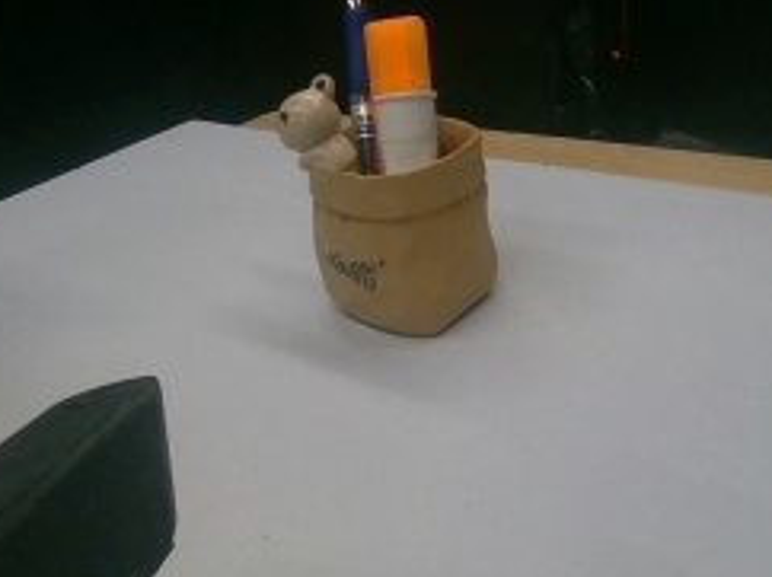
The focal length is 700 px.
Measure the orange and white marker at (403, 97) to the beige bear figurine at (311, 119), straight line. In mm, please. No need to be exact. About 38 mm.
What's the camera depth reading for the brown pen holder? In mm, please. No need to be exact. Estimated at 284 mm.
